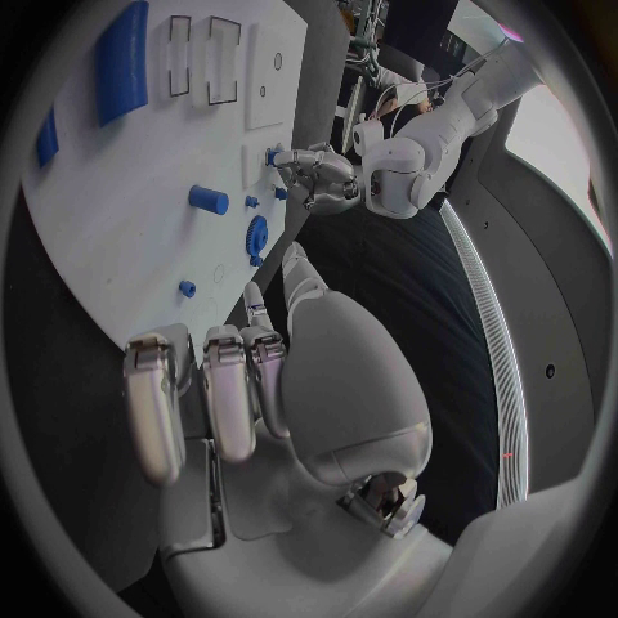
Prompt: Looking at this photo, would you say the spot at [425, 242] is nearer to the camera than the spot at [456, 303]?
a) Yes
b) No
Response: b

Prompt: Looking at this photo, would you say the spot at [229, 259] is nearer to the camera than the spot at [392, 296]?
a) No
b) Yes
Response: b

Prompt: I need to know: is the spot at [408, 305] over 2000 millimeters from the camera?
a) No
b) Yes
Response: a

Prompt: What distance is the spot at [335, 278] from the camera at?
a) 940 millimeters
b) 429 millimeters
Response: a

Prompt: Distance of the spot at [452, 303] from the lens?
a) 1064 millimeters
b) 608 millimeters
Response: a

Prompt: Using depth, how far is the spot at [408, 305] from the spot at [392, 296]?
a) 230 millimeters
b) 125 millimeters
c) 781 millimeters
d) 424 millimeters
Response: b

